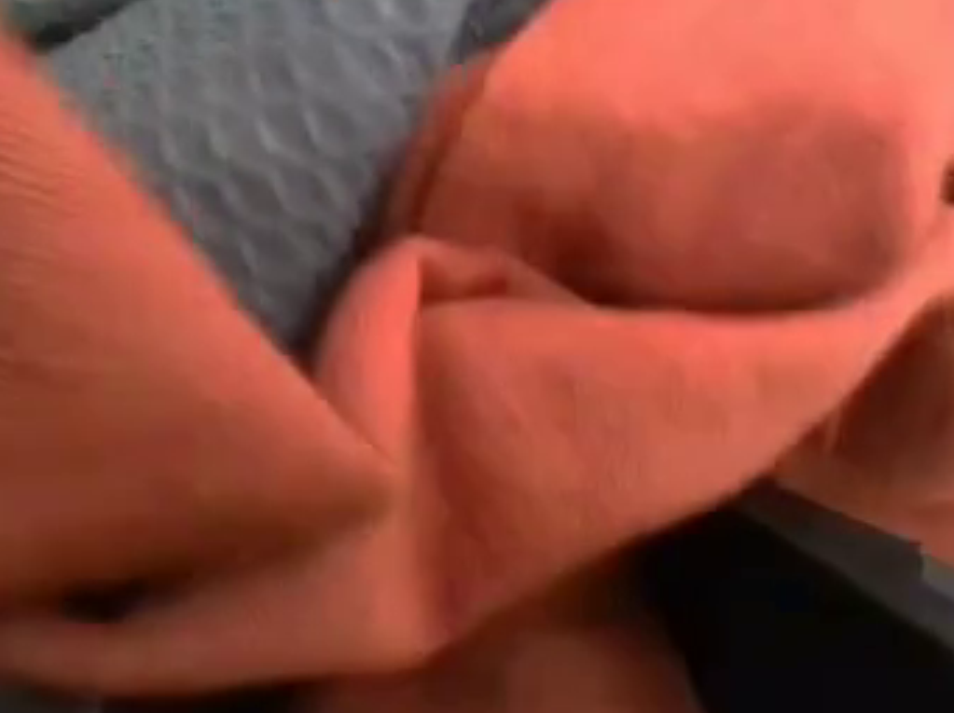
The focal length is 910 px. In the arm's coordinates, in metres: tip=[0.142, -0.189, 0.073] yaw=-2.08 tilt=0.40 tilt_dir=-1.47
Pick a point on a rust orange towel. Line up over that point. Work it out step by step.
Rust orange towel: pixel (600, 378)
Spot straight below the gripper: (470, 479)
Gap right in the picture ≈ -0.010 m, ignoring height (the point only appears right of the landing spot because of the viewpoint)
Gap up in the picture ≈ 0.021 m
Picture right, in the arm's axes = (cos(yaw), sin(yaw)) = (cos(-2.08), sin(-2.08)) = (-0.487, -0.873)
Picture up, in the arm's axes = (-sin(yaw), cos(yaw)) = (0.873, -0.487)
Move = gap right * picture right + gap up * picture up = -0.010 * (-0.487, -0.873) + 0.021 * (0.873, -0.487) = (0.023, -0.001) m
New position = tip + move = (0.142, -0.189) + (0.023, -0.001) = (0.165, -0.190) m
Length of the move = sqrt(0.023^2 + (-0.001)^2) = 0.023 m
Lined up before the move (within 0.02 m)? 0.023 >= 0.02, so no
